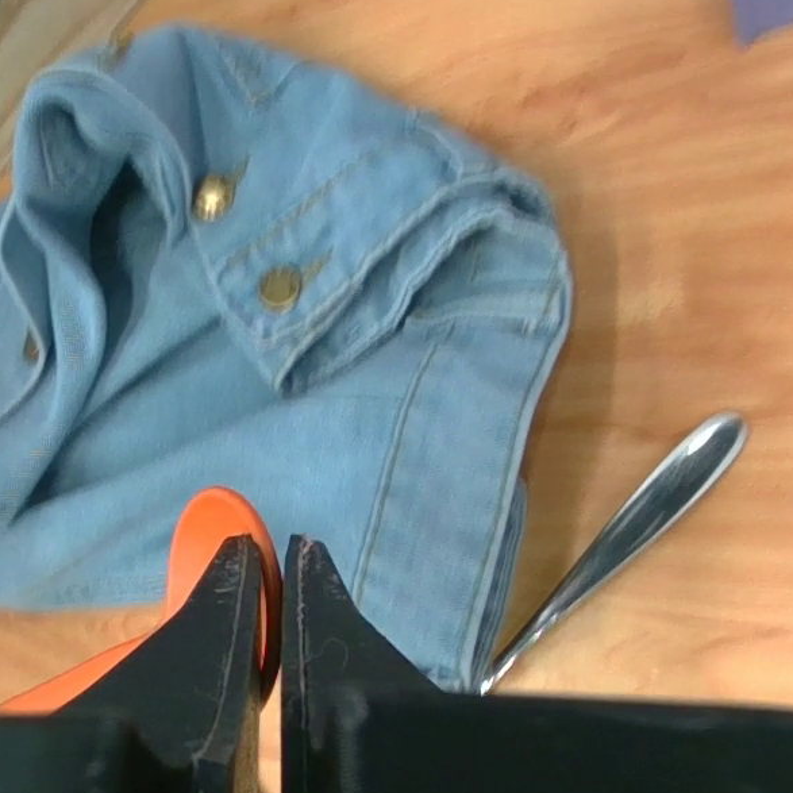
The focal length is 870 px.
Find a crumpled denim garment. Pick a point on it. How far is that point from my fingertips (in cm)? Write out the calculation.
Where the fingertips would meet: pixel (263, 564), depth ≈ 14.9 cm
Crumpled denim garment: pixel (226, 366), depth ≈ 36.2 cm
Forward = object depth − fingertip depth = 36.2 − 14.9 = 21.3 cm
Right of the fingertips ≈ -1.6 cm
Down from the fingertips ≈ -5.8 cm
Distance = √(forward² + right² + down²) = √(21.3² + (-1.6)² + (-5.8)²) = 22.1 cm
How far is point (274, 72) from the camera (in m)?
0.34
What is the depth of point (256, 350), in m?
0.34
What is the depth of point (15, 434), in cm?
38.5
